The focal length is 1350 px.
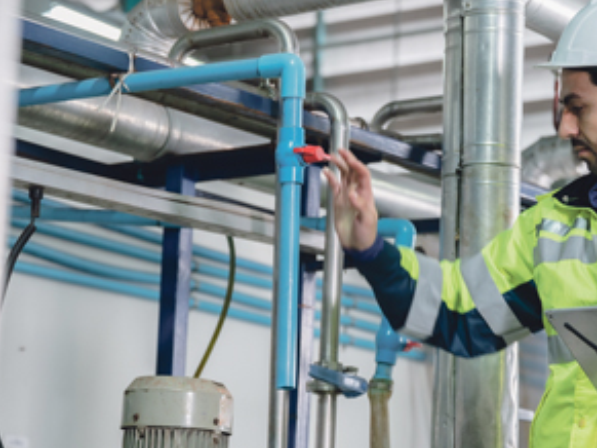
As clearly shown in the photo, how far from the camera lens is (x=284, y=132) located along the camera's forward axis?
311 cm

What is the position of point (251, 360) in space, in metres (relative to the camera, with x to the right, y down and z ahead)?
(-0.21, 0.61, 6.08)

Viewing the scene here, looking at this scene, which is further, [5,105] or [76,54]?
[76,54]

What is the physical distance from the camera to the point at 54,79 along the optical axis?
3979 mm

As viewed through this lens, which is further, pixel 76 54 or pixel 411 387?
pixel 411 387

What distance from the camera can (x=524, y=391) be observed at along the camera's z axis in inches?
260

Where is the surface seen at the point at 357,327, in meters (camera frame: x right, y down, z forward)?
(0.28, 0.49, 6.36)

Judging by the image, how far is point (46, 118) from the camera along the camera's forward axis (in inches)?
145

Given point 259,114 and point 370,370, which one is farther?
point 370,370

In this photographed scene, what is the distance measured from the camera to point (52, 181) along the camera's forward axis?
327 centimetres

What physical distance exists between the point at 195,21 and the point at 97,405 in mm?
1630

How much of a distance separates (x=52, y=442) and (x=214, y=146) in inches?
72.2

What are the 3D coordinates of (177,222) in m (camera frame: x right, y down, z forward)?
(-0.33, 0.00, 3.65)

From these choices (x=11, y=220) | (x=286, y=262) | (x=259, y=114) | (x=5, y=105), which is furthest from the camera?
(x=11, y=220)

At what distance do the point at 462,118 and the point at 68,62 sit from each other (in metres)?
0.97

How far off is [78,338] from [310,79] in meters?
2.89

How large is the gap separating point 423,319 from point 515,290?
182 millimetres

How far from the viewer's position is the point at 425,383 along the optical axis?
705 cm

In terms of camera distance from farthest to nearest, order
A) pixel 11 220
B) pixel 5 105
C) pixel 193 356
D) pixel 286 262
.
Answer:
pixel 193 356 → pixel 11 220 → pixel 286 262 → pixel 5 105

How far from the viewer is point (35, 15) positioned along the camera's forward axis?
327 cm

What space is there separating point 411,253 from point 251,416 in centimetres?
369

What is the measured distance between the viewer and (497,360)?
121 inches

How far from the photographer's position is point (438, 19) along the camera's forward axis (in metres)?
7.44
